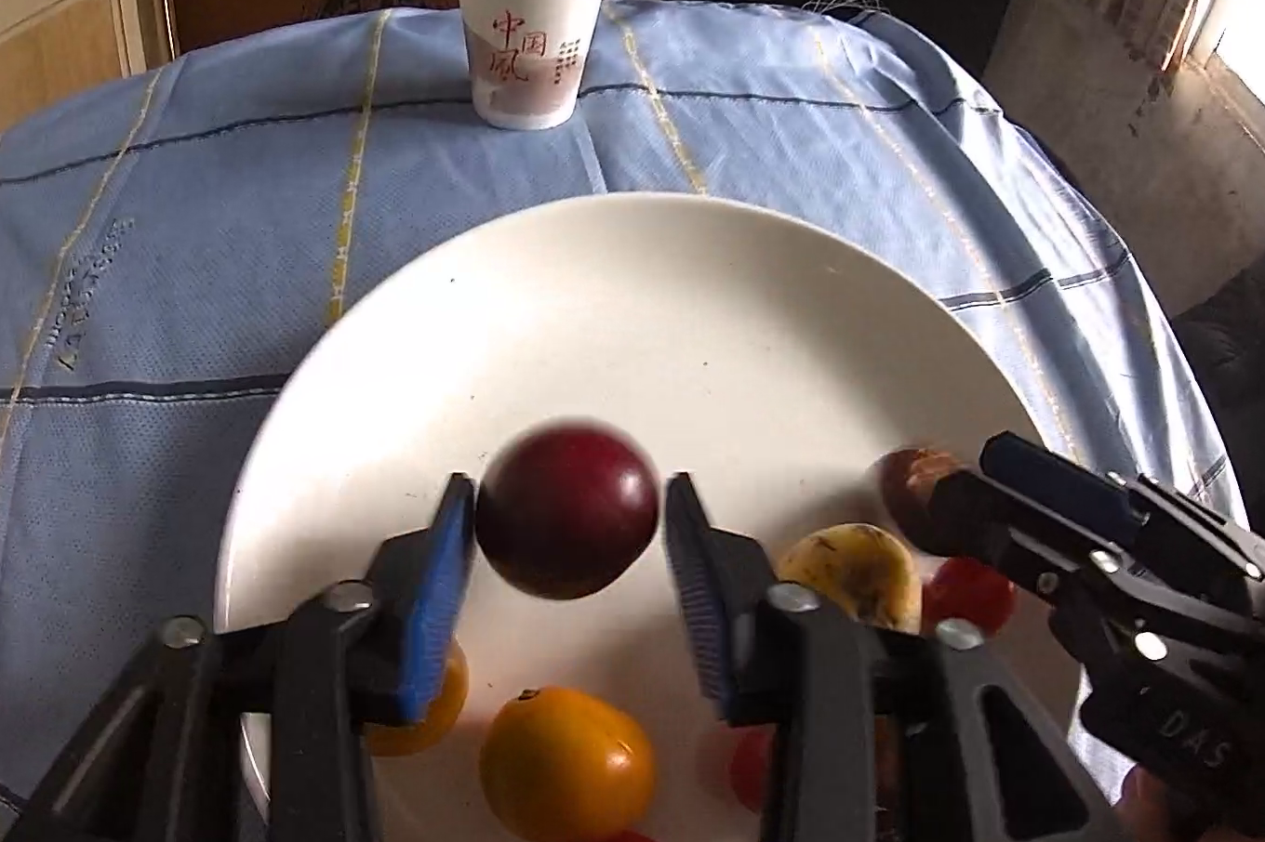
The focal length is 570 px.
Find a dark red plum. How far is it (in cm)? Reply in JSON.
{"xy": [566, 526], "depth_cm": 10.2}
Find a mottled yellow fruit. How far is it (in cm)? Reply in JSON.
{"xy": [856, 569], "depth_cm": 11.6}
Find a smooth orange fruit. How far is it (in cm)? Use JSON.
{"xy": [566, 765], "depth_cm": 9.0}
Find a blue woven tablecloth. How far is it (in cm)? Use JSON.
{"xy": [111, 294], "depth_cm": 19.0}
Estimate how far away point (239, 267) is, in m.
0.20
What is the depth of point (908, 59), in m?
0.38
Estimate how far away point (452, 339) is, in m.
0.17
